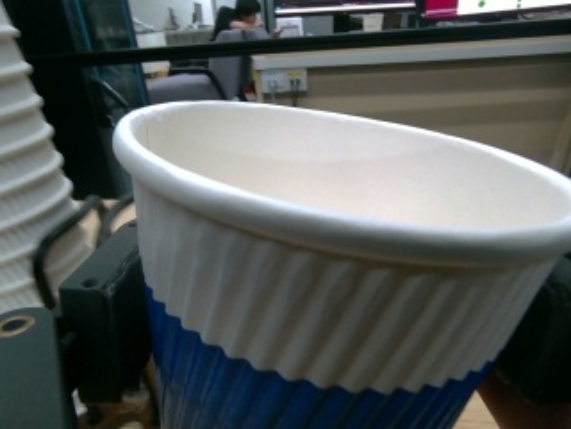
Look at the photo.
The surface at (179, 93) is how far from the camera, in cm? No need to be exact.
313 centimeters
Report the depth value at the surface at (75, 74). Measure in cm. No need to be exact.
128 centimeters
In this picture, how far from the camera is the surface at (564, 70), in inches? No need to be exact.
54 inches
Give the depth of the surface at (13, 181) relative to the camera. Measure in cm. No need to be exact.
17 centimeters
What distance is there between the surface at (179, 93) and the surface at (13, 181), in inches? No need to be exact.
126 inches
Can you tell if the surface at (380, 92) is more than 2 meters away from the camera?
No
